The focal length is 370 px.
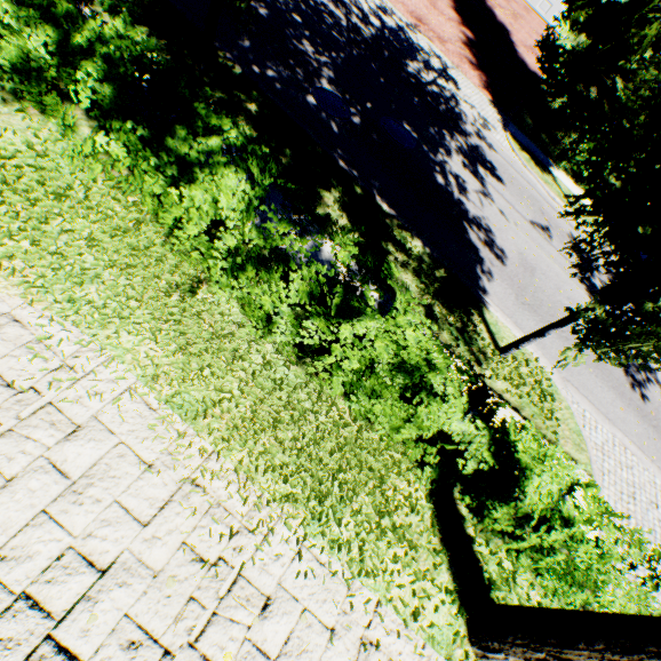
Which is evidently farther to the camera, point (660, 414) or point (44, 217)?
point (660, 414)

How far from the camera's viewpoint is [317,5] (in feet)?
38.5

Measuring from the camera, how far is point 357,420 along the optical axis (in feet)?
16.6

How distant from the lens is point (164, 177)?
438 centimetres

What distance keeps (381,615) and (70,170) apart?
6548 millimetres

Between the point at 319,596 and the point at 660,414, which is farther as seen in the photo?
the point at 660,414

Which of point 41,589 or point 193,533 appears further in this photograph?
point 193,533

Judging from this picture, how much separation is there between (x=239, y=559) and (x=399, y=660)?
6.83 ft

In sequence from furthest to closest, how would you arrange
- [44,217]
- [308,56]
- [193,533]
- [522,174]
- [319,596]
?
[522,174] → [308,56] → [44,217] → [319,596] → [193,533]

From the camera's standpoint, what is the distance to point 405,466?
16.8 ft

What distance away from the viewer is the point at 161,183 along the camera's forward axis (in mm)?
4435

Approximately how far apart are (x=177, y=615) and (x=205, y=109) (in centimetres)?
540

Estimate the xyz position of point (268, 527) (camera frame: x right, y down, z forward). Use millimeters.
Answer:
(-671, 2117, 3881)

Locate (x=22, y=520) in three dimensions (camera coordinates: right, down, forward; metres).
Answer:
(-2.59, 1.60, 2.98)

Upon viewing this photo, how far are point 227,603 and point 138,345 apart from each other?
110 inches

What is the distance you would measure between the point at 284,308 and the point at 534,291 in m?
7.76

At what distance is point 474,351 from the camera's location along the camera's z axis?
7.00 metres

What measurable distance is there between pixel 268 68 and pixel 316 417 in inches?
323

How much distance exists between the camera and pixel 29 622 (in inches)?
108

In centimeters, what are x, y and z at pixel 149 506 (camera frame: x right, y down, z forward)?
(-175, 170, 346)

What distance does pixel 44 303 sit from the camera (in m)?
3.84

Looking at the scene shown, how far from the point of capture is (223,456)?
401 cm

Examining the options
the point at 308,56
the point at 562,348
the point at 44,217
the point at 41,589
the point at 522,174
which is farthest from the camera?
the point at 522,174
